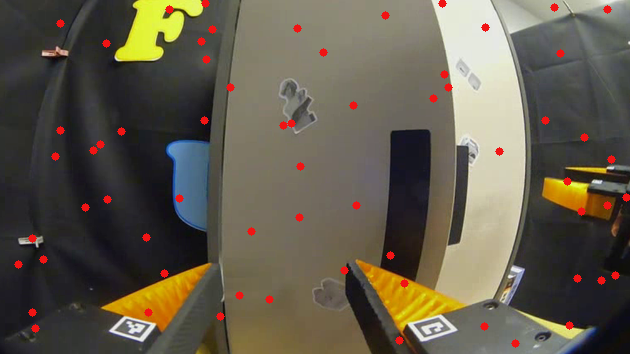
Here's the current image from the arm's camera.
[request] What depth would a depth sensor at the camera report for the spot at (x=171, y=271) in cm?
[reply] 78.9
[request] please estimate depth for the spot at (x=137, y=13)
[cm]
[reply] 65.6
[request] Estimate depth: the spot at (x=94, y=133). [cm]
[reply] 64.4
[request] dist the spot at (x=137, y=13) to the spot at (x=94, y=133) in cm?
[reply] 55.3
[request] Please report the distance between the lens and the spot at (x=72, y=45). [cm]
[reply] 53.7
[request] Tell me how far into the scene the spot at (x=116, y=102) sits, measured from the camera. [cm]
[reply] 67.2
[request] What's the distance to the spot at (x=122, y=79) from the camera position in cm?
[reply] 67.1
